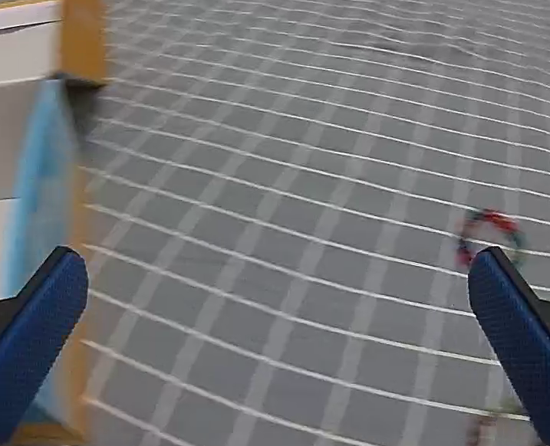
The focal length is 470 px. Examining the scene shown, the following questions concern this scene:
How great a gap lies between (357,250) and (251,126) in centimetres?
18.2

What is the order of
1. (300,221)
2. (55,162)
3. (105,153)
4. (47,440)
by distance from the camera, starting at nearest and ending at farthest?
1. (47,440)
2. (55,162)
3. (300,221)
4. (105,153)

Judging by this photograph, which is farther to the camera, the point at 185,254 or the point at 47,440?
the point at 185,254

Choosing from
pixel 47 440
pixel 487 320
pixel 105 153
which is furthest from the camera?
pixel 105 153

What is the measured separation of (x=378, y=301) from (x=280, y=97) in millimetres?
270

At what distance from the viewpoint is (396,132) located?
469 millimetres

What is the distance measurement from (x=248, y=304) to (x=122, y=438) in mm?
130

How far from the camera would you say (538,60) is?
574mm

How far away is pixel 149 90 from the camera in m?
0.516

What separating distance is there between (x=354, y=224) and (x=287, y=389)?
15.2 centimetres

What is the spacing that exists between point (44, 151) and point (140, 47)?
1.189 feet

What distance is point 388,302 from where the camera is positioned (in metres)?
0.335

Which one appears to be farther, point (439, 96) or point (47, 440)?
point (439, 96)

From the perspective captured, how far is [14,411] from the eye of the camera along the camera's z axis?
0.244 ft

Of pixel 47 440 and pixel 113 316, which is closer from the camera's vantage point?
pixel 47 440

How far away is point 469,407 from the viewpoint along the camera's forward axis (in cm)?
27.7

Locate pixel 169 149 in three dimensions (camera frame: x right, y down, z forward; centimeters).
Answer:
(-10.2, -6.9, 44.5)

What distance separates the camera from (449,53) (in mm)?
580

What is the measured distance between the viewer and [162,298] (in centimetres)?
33.7

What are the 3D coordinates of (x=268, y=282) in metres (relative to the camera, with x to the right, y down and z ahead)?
(-0.005, 0.044, 0.348)

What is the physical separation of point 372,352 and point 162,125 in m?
0.307

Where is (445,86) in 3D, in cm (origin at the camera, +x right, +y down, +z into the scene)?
(20.8, -16.0, 53.0)

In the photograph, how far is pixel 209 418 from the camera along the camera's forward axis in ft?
0.921
